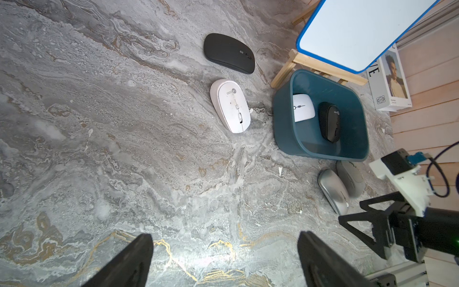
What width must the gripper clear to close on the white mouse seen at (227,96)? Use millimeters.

About 57 mm.

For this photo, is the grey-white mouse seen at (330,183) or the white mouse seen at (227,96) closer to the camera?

The white mouse.

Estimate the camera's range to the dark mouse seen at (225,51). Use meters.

About 0.305 m.

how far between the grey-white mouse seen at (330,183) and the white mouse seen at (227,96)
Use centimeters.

About 30.0 cm.

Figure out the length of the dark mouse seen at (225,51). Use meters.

About 0.106 m.

